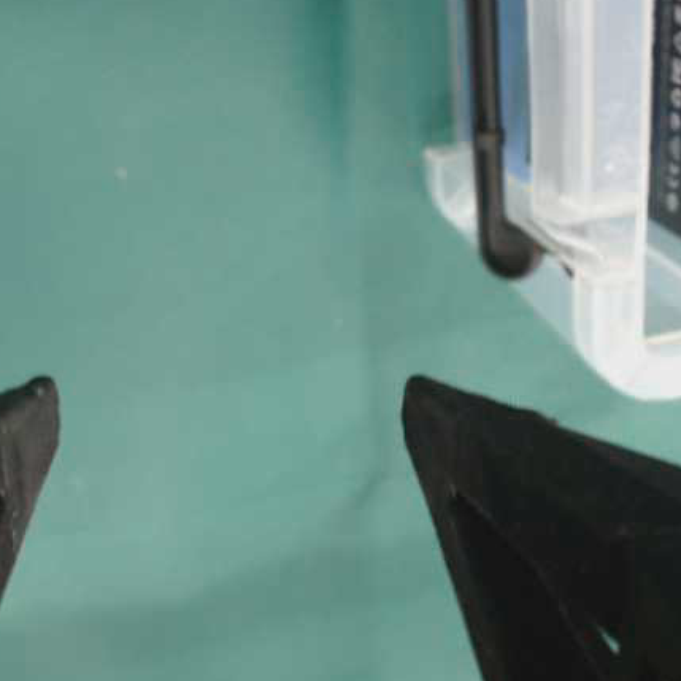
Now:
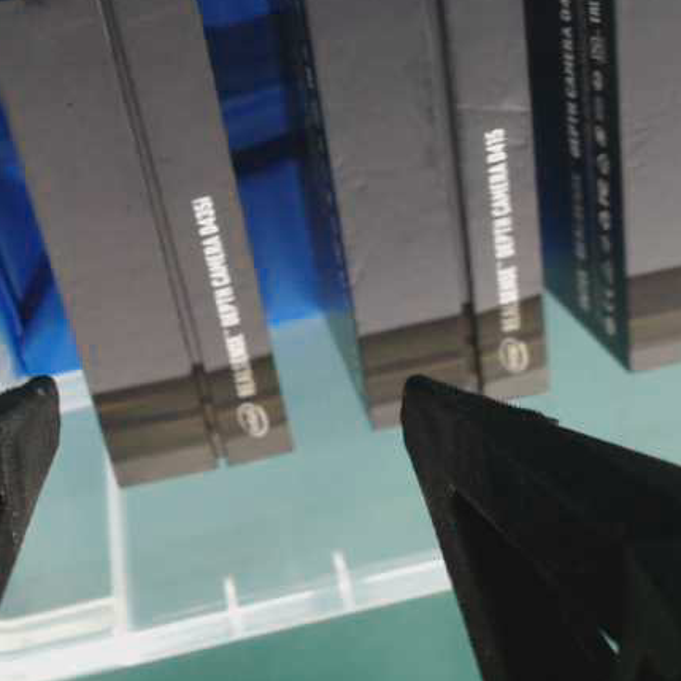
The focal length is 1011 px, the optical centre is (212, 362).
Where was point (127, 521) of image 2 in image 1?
out of view
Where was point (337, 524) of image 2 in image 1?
out of view
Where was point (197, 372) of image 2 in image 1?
out of view
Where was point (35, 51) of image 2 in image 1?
out of view
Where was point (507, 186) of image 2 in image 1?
out of view
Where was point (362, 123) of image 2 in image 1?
out of view
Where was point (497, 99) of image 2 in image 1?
out of view
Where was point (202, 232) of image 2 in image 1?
out of view
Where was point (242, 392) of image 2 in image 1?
out of view
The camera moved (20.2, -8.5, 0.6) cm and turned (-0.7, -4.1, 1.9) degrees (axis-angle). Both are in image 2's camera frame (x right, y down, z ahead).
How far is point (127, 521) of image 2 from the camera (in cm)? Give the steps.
Match in image 1: out of view, so can't triangulate
Depth ≈ 30.3 cm
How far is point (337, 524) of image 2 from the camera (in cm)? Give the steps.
Match in image 1: out of view, so can't triangulate
Depth ≈ 28.7 cm
